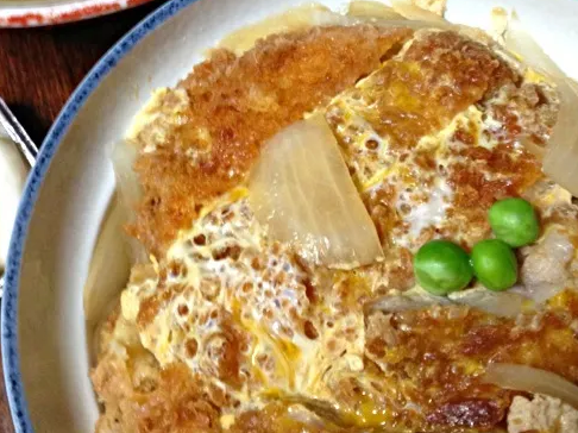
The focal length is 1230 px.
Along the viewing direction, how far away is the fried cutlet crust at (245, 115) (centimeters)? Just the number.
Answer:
33.3
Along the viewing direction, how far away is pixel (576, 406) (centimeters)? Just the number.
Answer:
29.2
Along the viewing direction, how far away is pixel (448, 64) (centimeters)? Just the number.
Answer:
32.7
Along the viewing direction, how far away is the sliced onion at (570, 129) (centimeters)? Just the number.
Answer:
31.9
